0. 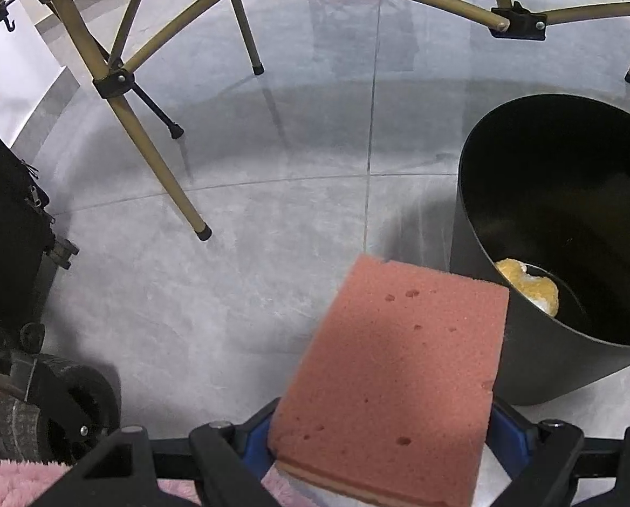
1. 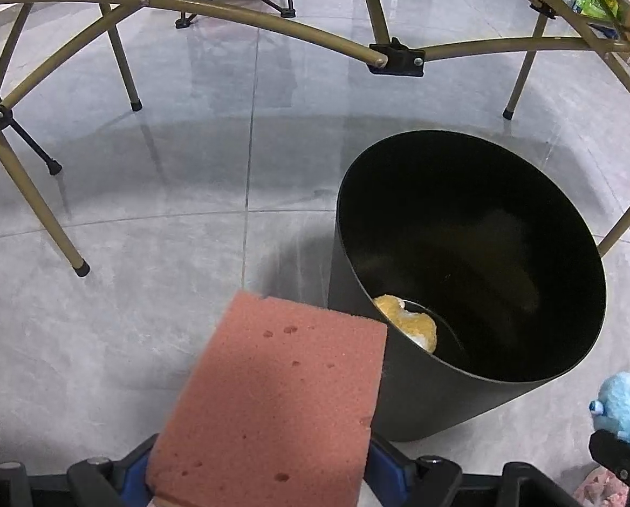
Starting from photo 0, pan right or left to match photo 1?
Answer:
Right
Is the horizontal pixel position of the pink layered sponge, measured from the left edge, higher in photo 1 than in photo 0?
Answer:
No
